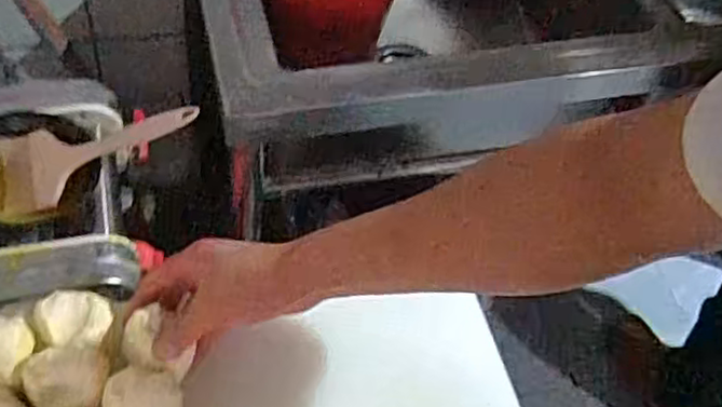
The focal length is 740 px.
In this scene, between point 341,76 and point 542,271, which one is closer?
point 542,271

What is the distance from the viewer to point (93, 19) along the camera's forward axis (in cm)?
109.8

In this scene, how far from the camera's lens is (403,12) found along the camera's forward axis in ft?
4.27

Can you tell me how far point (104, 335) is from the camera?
1.904ft

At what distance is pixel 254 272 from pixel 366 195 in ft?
1.83

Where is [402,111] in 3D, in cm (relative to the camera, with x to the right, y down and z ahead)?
(4.6, -10.9, 86.8)

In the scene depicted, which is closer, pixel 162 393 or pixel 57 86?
pixel 162 393

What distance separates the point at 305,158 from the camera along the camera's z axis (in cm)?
104.3

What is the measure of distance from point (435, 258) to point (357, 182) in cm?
56.7

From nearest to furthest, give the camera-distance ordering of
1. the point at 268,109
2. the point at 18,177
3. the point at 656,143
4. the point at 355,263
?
the point at 656,143 < the point at 355,263 < the point at 18,177 < the point at 268,109

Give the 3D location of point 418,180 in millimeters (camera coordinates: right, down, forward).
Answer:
(80, -35, 1095)

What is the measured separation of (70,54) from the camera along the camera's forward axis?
3.651ft

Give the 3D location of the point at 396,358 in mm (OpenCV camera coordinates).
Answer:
(27, 127, 632)

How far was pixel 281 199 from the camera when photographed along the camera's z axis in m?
1.06

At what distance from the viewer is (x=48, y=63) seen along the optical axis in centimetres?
110.2

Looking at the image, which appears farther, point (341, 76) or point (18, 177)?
point (341, 76)

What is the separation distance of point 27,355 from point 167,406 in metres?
0.12

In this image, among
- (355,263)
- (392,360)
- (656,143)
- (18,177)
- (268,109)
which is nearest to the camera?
(656,143)

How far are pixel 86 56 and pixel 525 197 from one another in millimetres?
868

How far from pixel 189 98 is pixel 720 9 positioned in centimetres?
102.3

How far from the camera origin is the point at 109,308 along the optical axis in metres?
0.60

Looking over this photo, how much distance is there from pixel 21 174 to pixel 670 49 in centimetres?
77.2

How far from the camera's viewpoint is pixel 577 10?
141.8cm
